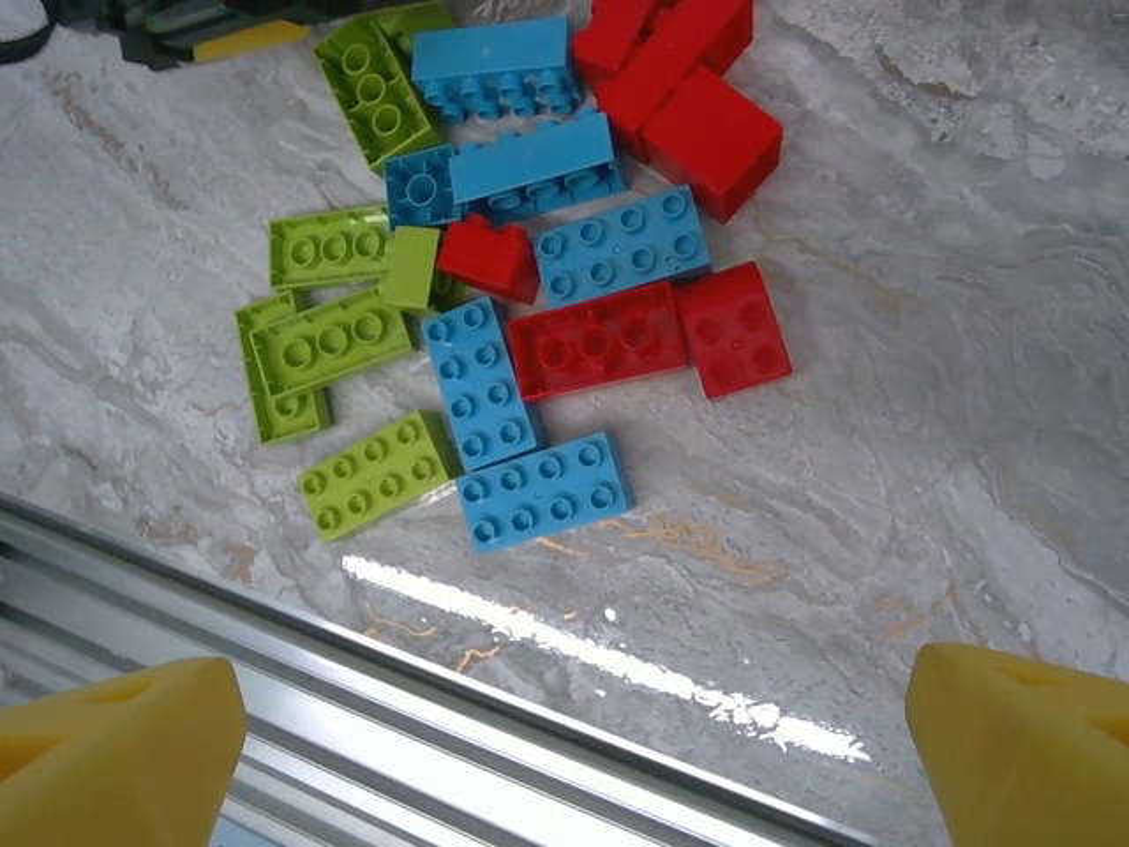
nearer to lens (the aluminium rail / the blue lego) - The blue lego
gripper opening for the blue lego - 3.1 centimetres
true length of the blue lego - 6.5 centimetres
